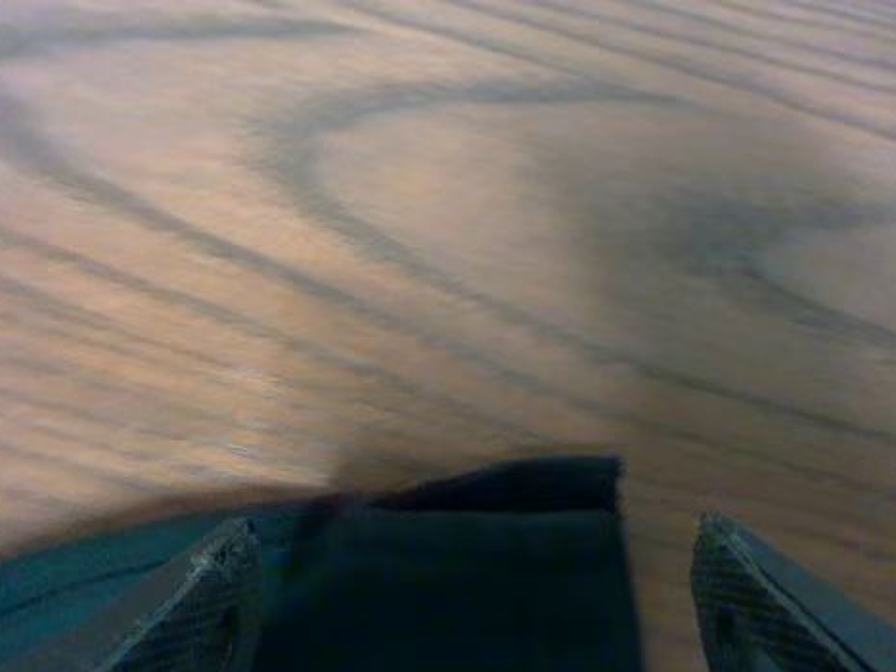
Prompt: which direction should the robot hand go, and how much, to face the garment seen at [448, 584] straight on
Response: 4 mm left, then 18 mm down

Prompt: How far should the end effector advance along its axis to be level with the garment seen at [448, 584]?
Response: 14 mm

